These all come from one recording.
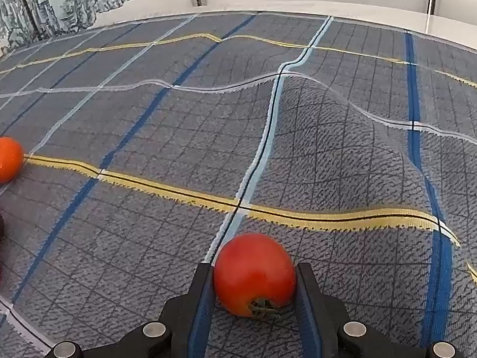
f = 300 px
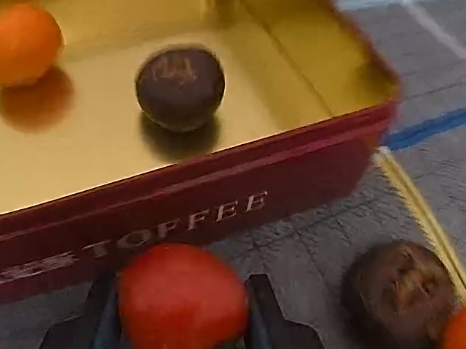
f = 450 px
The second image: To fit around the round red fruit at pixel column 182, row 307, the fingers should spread 29 millimeters.
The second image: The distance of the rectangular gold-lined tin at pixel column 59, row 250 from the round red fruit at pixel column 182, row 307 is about 48 millimeters.
